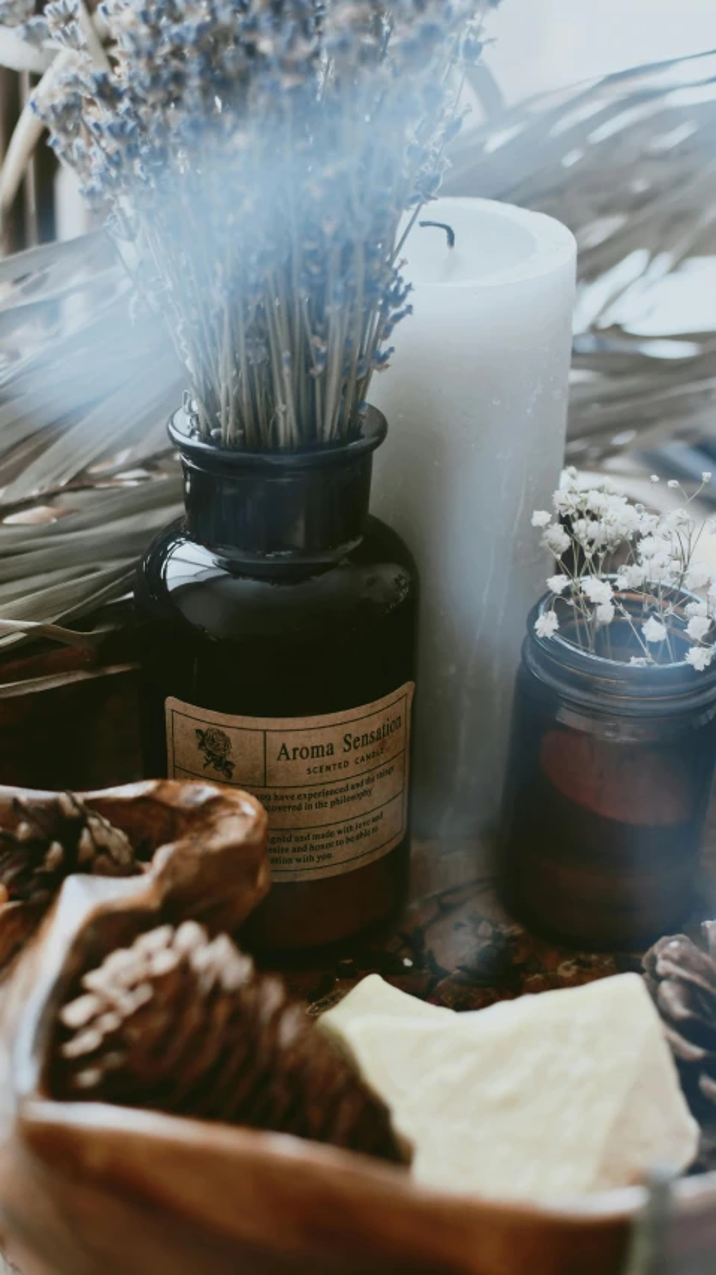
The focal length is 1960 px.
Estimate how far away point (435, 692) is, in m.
0.599
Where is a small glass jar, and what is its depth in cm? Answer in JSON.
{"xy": [289, 668], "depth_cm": 50.7}
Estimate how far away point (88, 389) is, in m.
0.625
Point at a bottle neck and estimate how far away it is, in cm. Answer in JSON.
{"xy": [280, 498], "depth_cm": 50.1}
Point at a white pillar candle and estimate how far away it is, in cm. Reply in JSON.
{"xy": [474, 477], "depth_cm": 56.3}
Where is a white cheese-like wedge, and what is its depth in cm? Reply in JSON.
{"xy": [531, 1091], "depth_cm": 42.7}
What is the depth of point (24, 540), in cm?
59.8
